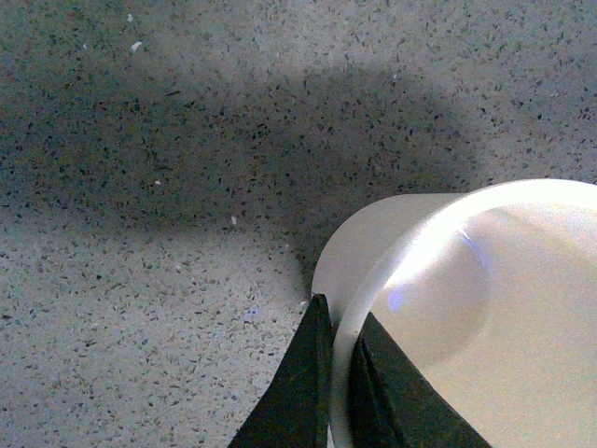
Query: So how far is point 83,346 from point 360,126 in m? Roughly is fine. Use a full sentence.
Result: Between point 83,346 and point 360,126, the distance is 0.16 metres.
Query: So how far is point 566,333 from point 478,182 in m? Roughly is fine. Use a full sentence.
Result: Between point 566,333 and point 478,182, the distance is 0.07 metres.
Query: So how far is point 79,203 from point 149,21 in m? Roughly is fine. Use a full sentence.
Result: Between point 79,203 and point 149,21, the distance is 0.08 metres.
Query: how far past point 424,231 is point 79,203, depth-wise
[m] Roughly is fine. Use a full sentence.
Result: The distance from the camera to point 79,203 exceeds that to point 424,231 by 0.08 metres.
